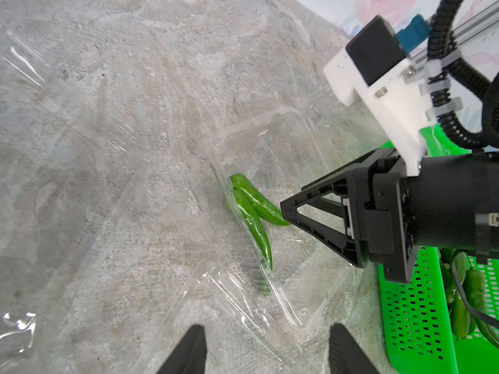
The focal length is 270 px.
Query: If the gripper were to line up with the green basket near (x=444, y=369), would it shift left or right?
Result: Right
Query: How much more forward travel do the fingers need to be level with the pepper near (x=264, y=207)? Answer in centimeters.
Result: ~16.5 centimeters
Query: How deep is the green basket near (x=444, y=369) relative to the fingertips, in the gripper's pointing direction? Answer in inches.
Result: ~4.0 inches
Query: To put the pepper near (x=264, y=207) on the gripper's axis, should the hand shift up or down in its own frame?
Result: Down
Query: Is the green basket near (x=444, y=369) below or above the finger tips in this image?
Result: Below
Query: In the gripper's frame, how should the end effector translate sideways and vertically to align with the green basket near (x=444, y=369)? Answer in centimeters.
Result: Right by 18.2 centimeters; down by 19.6 centimeters
